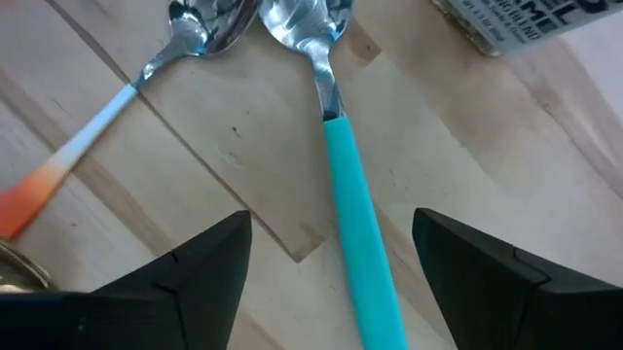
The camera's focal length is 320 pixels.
Which half of the picture (right or left) would you mask so that the white-and-orange-handled spoon near (117, 102) stays visible?
[1] right [2] left
[1]
To move the view from the white-and-orange-handled spoon near (117, 102) over to the teal-handled spoon near (350, 214), should the frame pan right or left?
[1] left [2] right
[2]
